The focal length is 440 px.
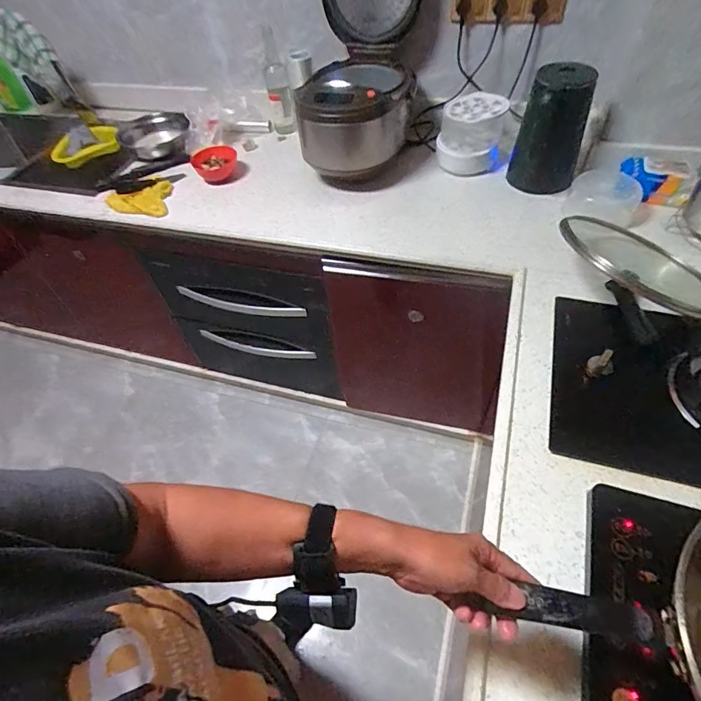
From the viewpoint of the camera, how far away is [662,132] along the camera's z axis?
939 millimetres

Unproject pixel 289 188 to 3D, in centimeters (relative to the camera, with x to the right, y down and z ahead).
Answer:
(-15.5, -41.2, 110.9)

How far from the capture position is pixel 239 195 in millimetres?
1114

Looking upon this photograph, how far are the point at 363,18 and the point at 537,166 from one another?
54.5 cm

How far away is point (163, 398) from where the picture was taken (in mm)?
1686

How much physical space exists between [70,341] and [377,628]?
1.610m

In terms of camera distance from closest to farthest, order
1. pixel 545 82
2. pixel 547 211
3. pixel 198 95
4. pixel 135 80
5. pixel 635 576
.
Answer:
pixel 635 576
pixel 545 82
pixel 547 211
pixel 198 95
pixel 135 80

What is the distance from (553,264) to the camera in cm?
87.1

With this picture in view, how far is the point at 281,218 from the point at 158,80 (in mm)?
828

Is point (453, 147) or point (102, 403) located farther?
point (102, 403)

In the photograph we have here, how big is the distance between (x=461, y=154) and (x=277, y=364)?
2.981 ft

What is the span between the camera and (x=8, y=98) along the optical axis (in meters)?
1.426

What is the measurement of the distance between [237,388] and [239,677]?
4.609 ft

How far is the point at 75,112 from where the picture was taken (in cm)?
139.2

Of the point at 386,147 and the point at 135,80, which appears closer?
the point at 386,147

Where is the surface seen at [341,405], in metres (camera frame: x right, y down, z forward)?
(-0.033, 0.197, 1.559)

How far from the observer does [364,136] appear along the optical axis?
3.371ft

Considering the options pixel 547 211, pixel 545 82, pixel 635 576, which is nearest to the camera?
pixel 635 576

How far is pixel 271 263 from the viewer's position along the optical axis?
43.51 inches

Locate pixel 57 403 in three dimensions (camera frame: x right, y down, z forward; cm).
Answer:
(-118.4, 21.4, 176.1)

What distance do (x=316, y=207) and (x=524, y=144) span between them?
0.503 metres

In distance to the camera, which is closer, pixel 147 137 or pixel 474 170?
pixel 474 170

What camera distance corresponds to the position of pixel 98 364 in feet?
5.796
